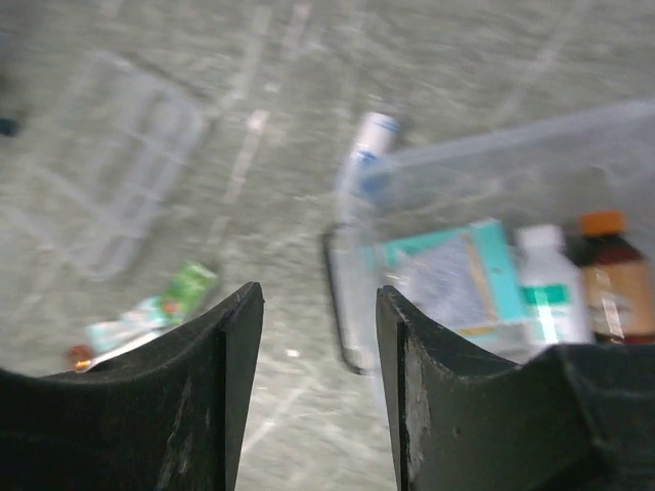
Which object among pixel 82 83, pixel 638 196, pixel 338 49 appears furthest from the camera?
pixel 82 83

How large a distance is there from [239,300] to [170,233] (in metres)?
0.324

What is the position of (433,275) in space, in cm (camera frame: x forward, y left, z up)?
(31.9, -7.8, -2.6)

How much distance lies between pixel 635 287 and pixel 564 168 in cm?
11.2

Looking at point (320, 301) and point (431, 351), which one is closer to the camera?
point (431, 351)

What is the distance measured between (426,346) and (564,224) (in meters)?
0.305

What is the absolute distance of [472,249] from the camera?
1.042 feet

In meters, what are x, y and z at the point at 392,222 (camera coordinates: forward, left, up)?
(0.364, -0.052, 0.018)

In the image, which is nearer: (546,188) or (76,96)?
(546,188)

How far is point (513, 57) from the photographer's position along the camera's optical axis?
1.162 ft

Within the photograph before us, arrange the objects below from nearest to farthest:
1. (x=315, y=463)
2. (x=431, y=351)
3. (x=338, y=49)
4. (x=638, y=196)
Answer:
1. (x=431, y=351)
2. (x=638, y=196)
3. (x=315, y=463)
4. (x=338, y=49)

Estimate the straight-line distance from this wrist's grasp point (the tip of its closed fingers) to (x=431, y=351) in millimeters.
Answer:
72

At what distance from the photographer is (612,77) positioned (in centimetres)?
33.6

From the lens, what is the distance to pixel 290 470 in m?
0.366

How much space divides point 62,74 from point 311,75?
0.300 metres

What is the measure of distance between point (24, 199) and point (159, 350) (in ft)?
1.626

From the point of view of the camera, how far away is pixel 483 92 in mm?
357

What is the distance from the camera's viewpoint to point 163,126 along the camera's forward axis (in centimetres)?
42.4

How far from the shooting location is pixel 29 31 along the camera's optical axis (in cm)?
47.5

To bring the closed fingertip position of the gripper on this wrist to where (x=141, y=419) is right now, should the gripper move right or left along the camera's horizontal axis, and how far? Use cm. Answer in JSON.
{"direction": "left", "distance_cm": 2.5}

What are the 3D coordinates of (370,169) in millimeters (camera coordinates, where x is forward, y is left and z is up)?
(255, -23, 46)

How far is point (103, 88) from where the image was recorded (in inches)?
17.53

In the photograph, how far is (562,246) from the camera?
33.2 centimetres

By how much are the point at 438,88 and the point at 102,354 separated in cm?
42.7

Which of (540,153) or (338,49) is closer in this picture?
(540,153)

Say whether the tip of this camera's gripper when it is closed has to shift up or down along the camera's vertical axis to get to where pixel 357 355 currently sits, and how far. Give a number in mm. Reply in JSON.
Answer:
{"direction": "down", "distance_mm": 84}

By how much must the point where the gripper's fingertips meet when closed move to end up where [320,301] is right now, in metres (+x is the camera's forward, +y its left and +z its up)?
(0.223, 0.010, -0.037)
